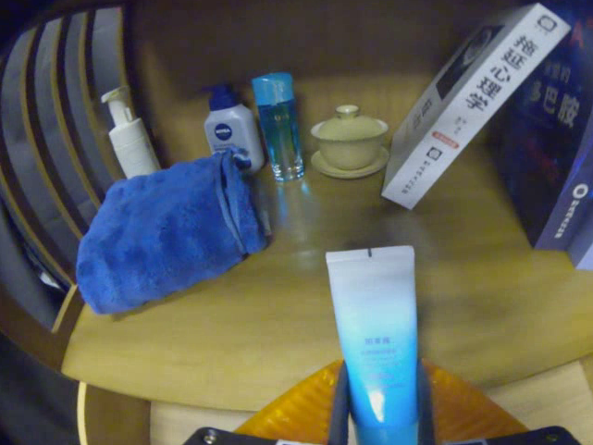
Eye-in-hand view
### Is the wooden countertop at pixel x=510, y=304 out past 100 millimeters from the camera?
Yes

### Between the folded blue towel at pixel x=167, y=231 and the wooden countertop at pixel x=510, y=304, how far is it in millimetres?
257 millimeters

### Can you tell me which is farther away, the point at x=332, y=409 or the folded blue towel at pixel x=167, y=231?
The folded blue towel at pixel x=167, y=231

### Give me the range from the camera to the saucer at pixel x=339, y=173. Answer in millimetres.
324 millimeters

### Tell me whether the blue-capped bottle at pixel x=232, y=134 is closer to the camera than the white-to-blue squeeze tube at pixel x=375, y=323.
No

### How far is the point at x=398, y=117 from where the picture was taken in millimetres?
362 millimeters

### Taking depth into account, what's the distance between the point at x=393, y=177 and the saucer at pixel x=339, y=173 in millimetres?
79 millimeters

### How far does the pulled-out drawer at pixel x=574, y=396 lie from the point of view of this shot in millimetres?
152 millimeters

